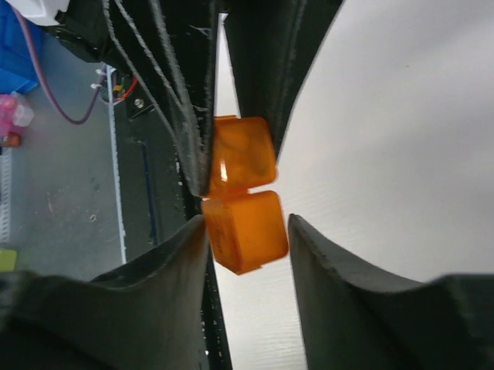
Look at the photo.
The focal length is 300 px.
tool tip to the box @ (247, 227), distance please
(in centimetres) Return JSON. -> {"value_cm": 4.2}
